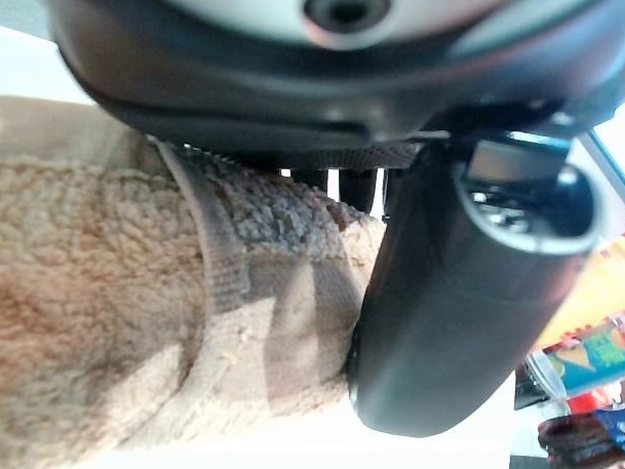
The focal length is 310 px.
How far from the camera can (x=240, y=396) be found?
7.0cm

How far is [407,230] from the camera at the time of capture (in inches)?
2.50

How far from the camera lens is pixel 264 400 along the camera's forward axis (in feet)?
0.237

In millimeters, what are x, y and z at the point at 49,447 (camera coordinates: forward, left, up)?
(81, 70, -57)

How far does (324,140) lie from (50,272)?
62mm

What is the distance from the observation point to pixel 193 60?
0.162 feet

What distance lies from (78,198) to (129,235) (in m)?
0.012

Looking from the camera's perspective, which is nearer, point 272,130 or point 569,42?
point 569,42

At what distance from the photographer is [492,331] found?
0.060 m

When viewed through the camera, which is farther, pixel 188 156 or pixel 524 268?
pixel 188 156

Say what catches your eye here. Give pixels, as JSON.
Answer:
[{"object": "cloth", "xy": [133, 300]}]

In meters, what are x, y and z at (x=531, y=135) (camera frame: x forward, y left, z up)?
(0.050, -0.036, 0.016)

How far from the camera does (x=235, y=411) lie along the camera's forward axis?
7.7 centimetres

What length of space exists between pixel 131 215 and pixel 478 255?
0.231 feet

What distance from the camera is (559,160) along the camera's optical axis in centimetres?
5.0

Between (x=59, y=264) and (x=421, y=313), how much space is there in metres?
0.076

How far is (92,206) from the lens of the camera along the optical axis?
67 mm
